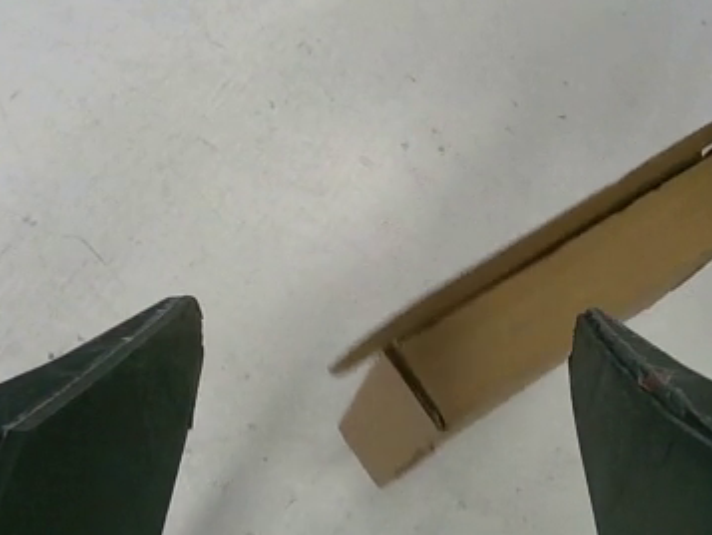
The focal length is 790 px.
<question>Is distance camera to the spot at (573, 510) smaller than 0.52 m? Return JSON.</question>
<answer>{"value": true}</answer>
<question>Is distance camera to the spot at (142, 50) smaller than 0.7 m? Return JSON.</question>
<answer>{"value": true}</answer>
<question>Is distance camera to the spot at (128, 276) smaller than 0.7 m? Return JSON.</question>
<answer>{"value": true}</answer>
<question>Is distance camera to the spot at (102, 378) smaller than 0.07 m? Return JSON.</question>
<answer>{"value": false}</answer>
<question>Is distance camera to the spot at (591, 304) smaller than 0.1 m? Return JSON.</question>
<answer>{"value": false}</answer>
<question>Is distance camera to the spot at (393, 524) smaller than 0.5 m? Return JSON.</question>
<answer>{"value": true}</answer>
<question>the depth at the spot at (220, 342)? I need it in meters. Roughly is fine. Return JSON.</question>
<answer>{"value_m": 0.32}</answer>
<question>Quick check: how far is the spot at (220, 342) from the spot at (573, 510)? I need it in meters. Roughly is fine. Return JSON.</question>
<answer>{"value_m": 0.16}</answer>
